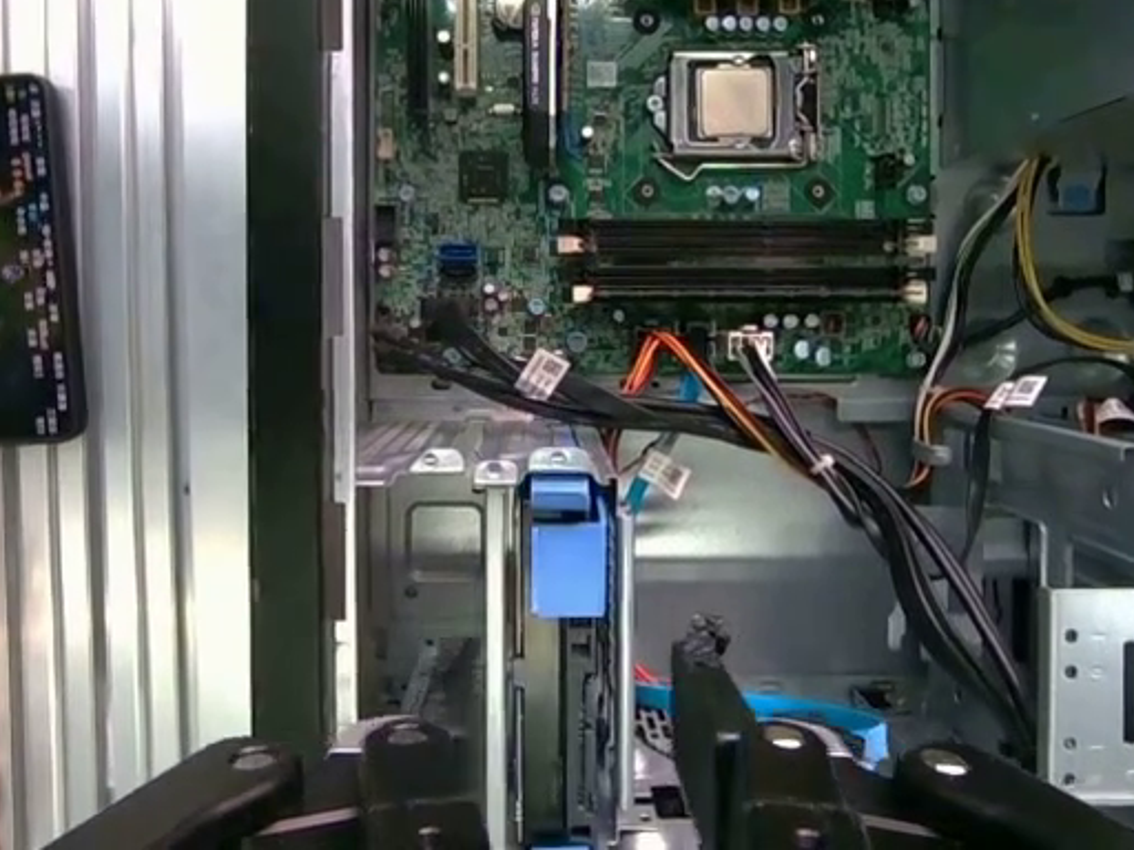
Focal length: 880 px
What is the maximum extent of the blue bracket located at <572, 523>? Roughly 0.040 m.
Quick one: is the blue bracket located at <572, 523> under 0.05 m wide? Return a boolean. true
